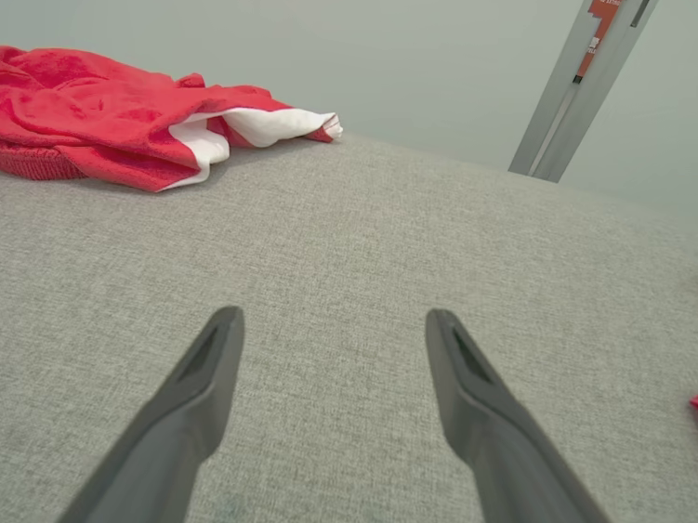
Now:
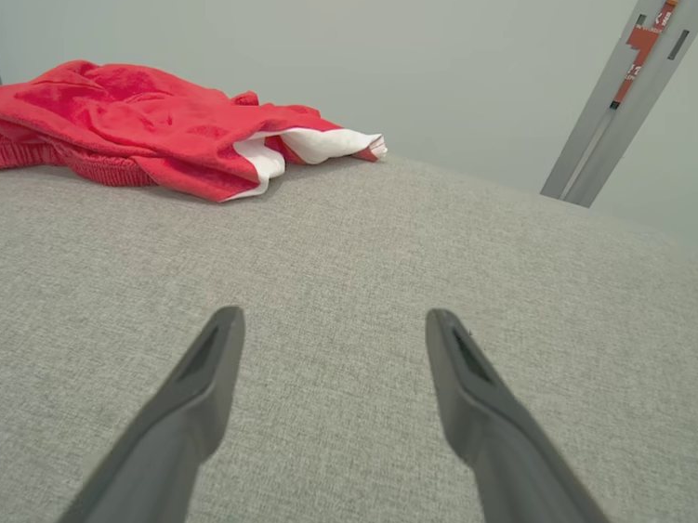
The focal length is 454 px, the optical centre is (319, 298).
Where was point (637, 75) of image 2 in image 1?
[598, 47]
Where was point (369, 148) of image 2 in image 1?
[323, 128]
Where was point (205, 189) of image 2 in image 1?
[140, 178]
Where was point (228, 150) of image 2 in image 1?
[162, 134]
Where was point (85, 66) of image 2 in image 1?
[9, 52]
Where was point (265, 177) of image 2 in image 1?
[205, 163]
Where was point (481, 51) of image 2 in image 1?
[441, 25]
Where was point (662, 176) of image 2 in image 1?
[628, 147]
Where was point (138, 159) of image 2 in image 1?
[62, 149]
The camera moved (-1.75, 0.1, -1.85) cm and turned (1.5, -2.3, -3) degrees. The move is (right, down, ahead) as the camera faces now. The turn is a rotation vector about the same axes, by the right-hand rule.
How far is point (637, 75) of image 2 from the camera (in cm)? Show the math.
In image 1: (598, 47)
Lens distortion: too large to triangulate
Depth ~ 57.1 cm
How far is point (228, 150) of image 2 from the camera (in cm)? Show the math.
In image 1: (162, 134)
Lens distortion: small
Without the rotation = (162, 134) rotated by (-1.5, 2.3, 3) degrees = (192, 142)
Parallax in x = 192 - 228 = -36 px
Pixels from centre = 192 - 319 = -127 px
Depth = (focal length * move right - pixels from centre * move ahead) / parallax = (454 * (-1.75) - (-127) * (-1.85)) / (-36) = (-794.5 - 234.95) / (-36) = -1029.45 / (-36) = 28.6 cm
